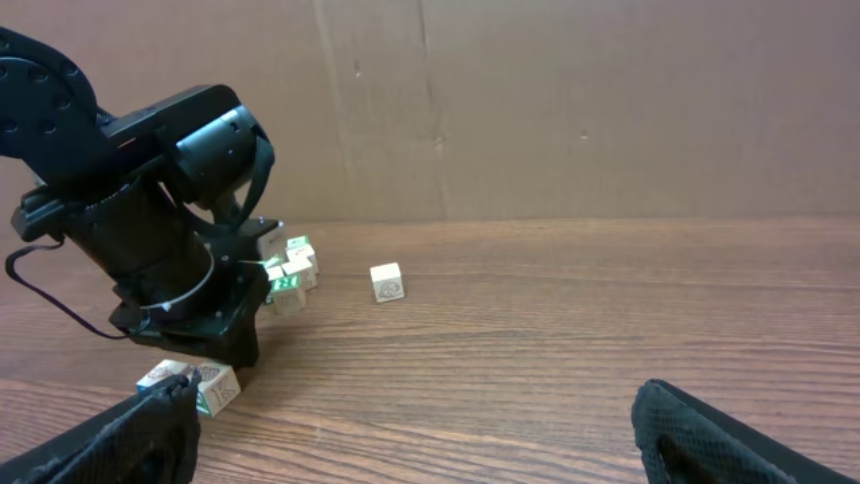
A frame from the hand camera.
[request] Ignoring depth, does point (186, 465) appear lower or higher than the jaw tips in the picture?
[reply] lower
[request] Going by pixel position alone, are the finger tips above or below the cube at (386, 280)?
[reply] below
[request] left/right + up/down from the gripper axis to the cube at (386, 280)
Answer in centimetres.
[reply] left 4.4; down 15.8
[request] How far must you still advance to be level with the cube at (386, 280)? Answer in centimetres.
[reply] 32.8
